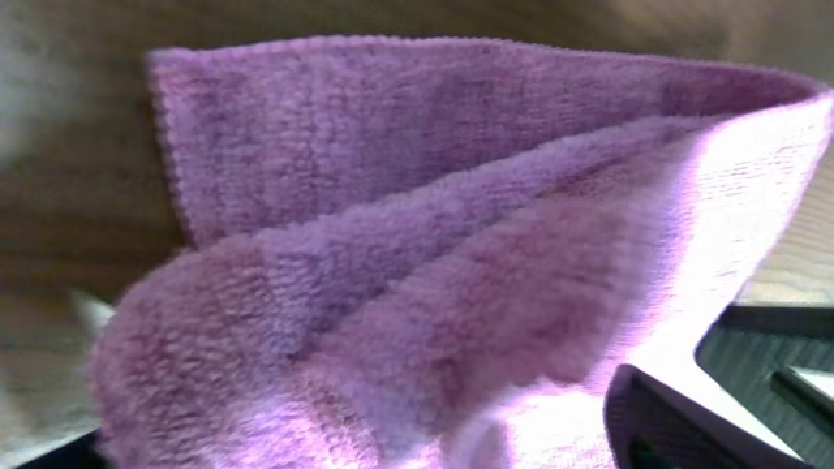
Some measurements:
1. Should the TCP slide left or right to align with the purple cloth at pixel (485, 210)?
Right.
2. What's the approach-axis offset to the purple cloth from the fingertips?
~1.6 cm.
